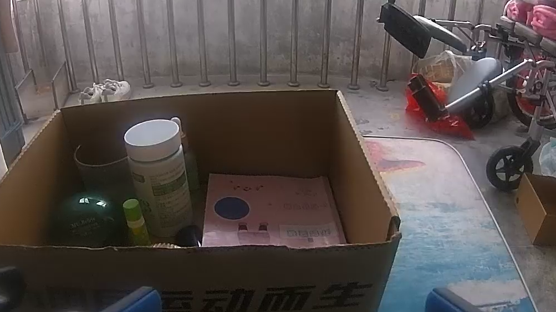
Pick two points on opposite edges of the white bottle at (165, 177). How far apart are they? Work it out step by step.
Actual size ≈ 5.3 cm
Endpoints: (133, 183), (186, 174)
Size in pixels = √((186 − 133)² + (183 − 174)²) = 54 px
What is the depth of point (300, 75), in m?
2.066
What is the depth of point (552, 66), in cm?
106.9
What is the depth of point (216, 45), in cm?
196.4
